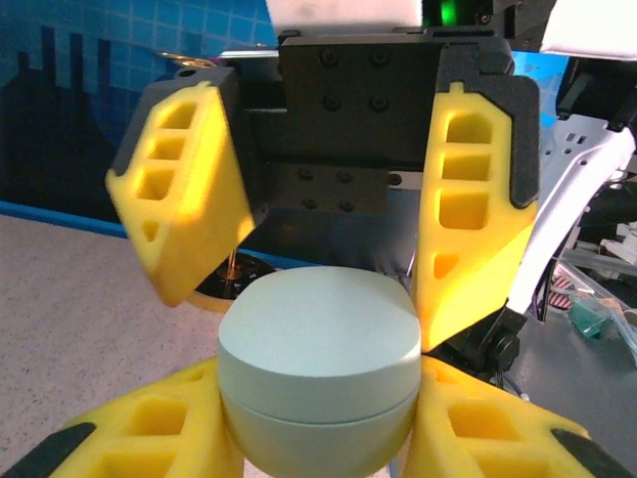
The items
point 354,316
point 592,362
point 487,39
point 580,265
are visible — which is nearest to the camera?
point 354,316

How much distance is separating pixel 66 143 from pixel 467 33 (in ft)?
2.408

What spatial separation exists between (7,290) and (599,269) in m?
1.341

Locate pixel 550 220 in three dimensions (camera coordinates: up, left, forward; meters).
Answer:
(0.017, -0.220, 0.376)

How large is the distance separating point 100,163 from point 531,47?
67.8cm

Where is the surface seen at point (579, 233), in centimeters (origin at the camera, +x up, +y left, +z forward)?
(1.6, -80.3, 122.2)

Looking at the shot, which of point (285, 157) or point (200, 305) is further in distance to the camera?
point (200, 305)

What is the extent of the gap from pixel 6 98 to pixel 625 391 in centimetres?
105.4

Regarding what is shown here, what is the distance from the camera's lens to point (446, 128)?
0.099m

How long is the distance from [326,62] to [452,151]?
0.057m

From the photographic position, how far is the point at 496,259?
85 mm

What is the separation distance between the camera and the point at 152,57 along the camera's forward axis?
0.621 m

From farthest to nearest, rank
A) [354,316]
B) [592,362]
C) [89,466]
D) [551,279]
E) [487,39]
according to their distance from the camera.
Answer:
1. [551,279]
2. [592,362]
3. [487,39]
4. [354,316]
5. [89,466]

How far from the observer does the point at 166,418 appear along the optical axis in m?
0.070

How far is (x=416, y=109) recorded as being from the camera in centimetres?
13.2

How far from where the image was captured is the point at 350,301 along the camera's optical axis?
84 millimetres

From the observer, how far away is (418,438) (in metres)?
0.068

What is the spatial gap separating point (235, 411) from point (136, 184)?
7.0 cm

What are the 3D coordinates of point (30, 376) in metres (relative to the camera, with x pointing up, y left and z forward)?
(-0.131, 0.275, 0.374)

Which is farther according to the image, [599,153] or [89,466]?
[599,153]

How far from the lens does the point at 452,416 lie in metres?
0.068

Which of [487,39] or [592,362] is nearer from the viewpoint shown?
[487,39]

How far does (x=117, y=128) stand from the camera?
2.174 feet
